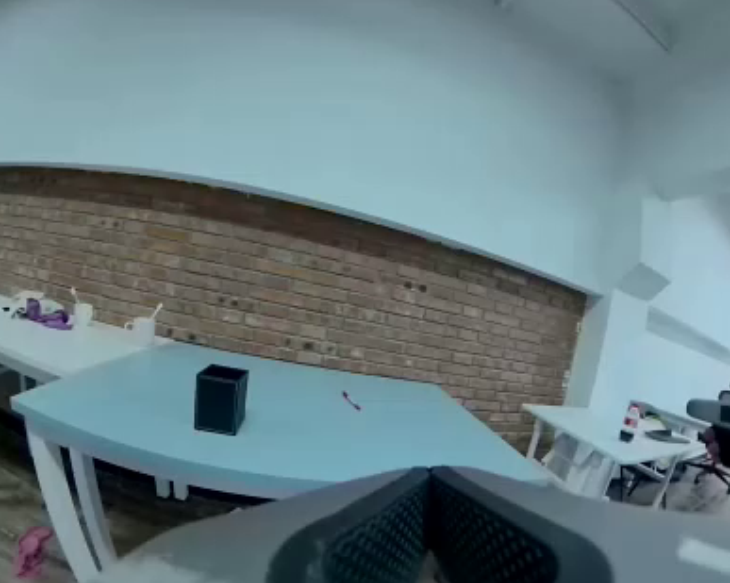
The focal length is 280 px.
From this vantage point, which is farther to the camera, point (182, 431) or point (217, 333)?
point (217, 333)

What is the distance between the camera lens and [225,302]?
1139 mm

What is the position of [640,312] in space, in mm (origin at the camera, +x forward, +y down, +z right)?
(1139, 80, 1515)

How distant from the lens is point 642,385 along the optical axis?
4.225ft

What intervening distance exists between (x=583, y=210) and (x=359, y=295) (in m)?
1.211

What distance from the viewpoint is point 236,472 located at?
409 millimetres

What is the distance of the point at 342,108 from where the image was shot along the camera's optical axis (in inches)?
41.68

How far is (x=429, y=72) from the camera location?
1.098 metres

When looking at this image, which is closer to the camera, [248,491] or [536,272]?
[248,491]

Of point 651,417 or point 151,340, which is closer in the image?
point 151,340

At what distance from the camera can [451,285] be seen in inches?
48.71

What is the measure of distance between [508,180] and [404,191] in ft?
1.603

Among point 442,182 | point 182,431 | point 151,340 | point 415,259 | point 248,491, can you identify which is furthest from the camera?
point 415,259

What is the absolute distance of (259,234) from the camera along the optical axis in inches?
45.58

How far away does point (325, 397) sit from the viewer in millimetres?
844

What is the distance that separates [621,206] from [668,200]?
0.310m

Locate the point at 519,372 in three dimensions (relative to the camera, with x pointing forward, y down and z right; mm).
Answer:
(1264, 407, 778)

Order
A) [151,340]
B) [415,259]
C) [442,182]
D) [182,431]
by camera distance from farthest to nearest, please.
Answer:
[415,259], [442,182], [151,340], [182,431]

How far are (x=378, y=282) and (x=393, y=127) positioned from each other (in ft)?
2.098

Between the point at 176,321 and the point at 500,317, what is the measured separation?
1.449m

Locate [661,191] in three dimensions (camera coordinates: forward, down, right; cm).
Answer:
(101.0, -59.9, 154.4)

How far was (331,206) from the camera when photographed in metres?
1.084

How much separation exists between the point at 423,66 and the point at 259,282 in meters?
1.170
